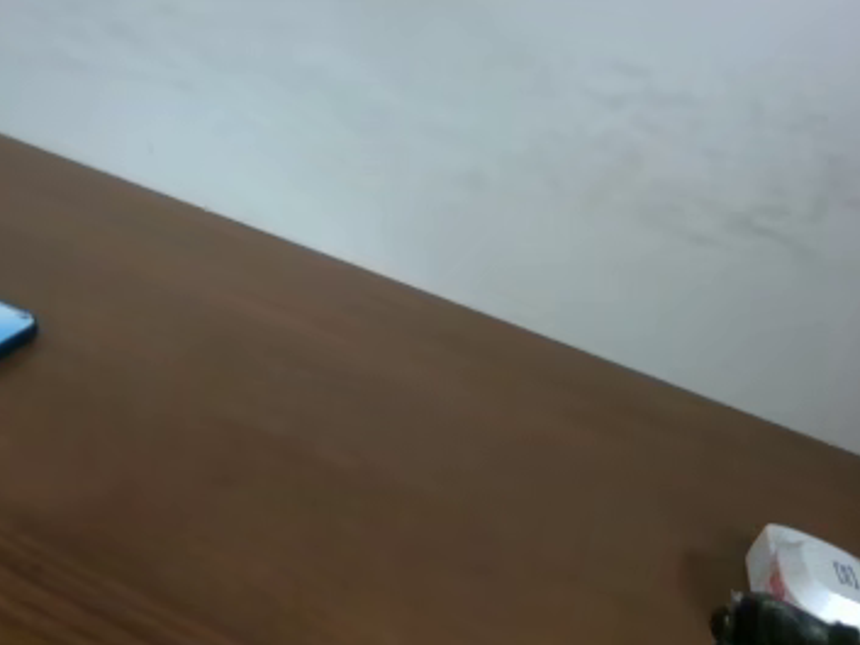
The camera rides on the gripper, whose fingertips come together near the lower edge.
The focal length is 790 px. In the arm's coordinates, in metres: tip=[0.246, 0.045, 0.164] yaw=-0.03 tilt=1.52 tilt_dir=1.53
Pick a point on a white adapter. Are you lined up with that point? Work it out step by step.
White adapter: at (802, 570)
Where the gripper would land if lowered vertically: below the picture
Gap right in the picture ≈ 0.229 m
Gap up in the picture ≈ 0.186 m
Picture right, in the arm's axes = (cos(yaw), sin(yaw)) = (cos(-0.03), sin(-0.03)) = (1.000, -0.030)
Picture up, in the arm's axes = (-sin(yaw), cos(yaw)) = (0.030, 1.000)
Move = gap right * picture right + gap up * picture up = 0.229 * (1.000, -0.030) + 0.186 * (0.030, 1.000) = (0.235, 0.179) m
New position = tip + move = (0.246, 0.045) + (0.235, 0.179) = (0.481, 0.224) m
Length of the move = sqrt(0.235^2 + 0.179^2) = 0.295 m
Lined up (within 0.02 m)? 0.295 >= 0.02, so no
